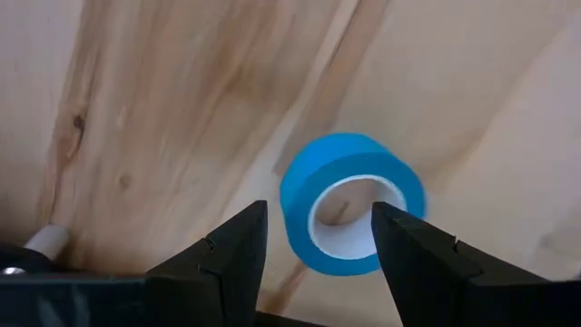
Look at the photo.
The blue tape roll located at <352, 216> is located 2.1 in from the end effector's fingertips.
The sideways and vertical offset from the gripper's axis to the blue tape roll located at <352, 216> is 0.9 in right and 0.9 in down.
